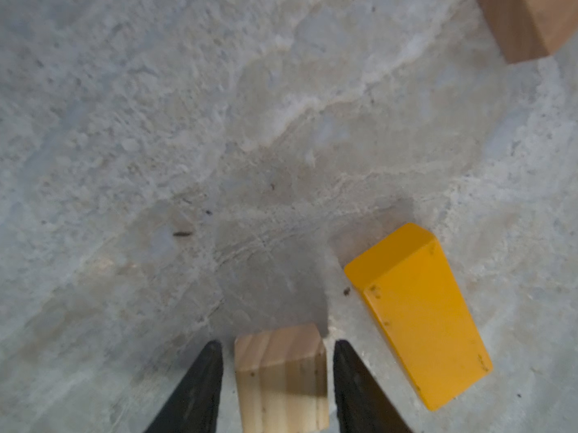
Query: What is the length of the yellow block at 400,275 at its widest or tallest, whichever is longer in centimetres? Just the number.
Result: 6.2
Query: To pick up the yellow block at 400,275, how wide is it across in centimetres? Just the number.
Result: 2.8
Query: What's the depth to the yellow block at 400,275 in centimetres? Just the number.
Result: 8.4
